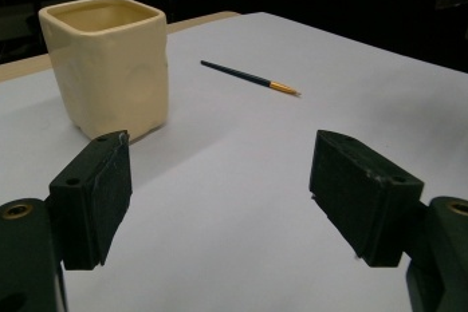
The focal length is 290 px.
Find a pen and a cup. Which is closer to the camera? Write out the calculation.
Pen: at (258, 81), depth ≈ 38.7 cm
Cup: at (106, 59), depth ≈ 21.5 cm
Compare the depths: 21.5 < 38.7
Answer: cup
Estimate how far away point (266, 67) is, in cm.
42.7
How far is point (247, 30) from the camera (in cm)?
54.1
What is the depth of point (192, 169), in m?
0.264
